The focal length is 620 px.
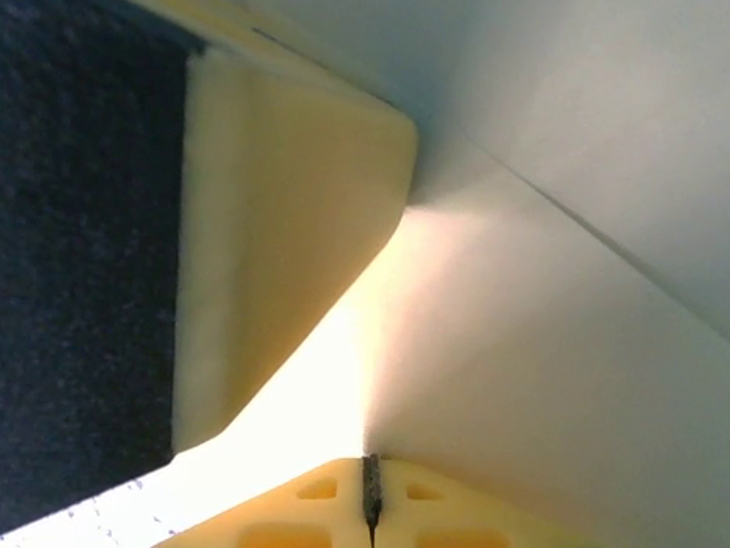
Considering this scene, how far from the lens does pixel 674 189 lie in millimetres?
64

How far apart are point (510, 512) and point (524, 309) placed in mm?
24

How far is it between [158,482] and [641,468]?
92mm

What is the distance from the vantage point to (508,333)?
0.256ft

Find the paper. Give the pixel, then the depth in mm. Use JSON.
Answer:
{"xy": [615, 194], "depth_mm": 67}

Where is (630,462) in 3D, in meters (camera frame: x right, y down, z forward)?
(0.033, 0.023, 0.076)

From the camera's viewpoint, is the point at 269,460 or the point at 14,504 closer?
the point at 14,504

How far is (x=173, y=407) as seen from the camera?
5.0 cm

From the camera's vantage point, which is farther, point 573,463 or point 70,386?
point 573,463

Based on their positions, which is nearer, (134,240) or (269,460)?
(134,240)

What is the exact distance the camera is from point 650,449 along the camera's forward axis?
0.243 ft

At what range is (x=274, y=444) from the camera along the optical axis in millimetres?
105

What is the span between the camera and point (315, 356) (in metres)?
0.09

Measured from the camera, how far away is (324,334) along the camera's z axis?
0.09m

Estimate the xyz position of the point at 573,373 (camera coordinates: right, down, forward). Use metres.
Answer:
(0.026, 0.012, 0.076)

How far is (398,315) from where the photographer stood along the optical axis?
3.34 inches

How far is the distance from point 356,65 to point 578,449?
0.184 ft
